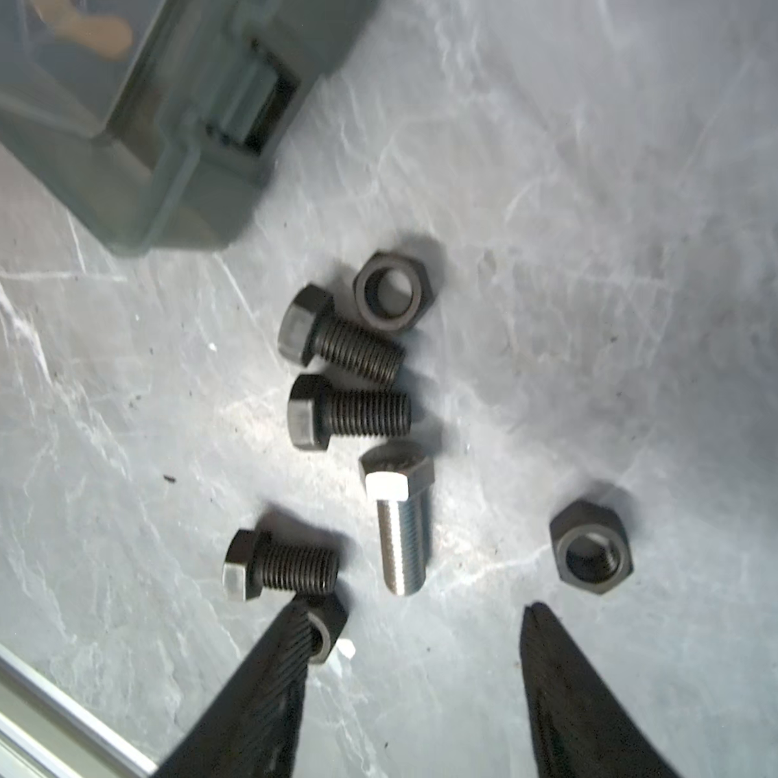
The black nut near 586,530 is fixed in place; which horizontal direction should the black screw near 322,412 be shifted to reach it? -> Right
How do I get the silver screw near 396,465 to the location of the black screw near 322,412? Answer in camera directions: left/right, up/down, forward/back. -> 0.025 metres left, 0.016 metres up and 0.004 metres forward
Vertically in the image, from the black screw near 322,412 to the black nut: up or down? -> Down
